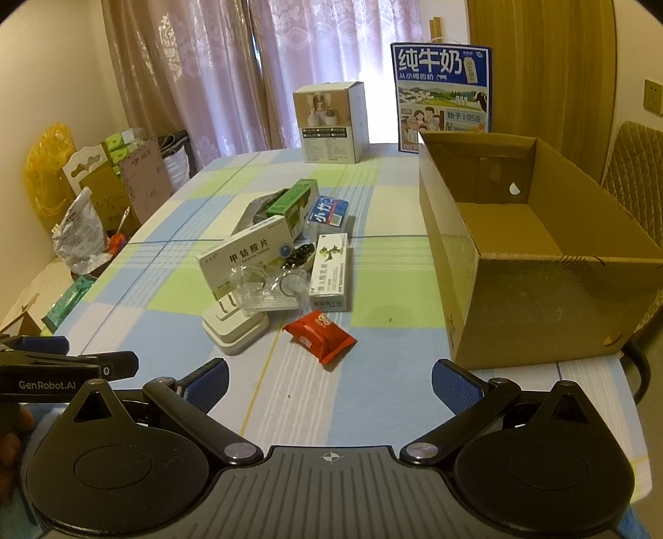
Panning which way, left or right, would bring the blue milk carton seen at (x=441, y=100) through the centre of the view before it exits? right
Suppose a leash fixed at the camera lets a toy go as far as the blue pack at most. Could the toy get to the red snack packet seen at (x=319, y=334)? yes
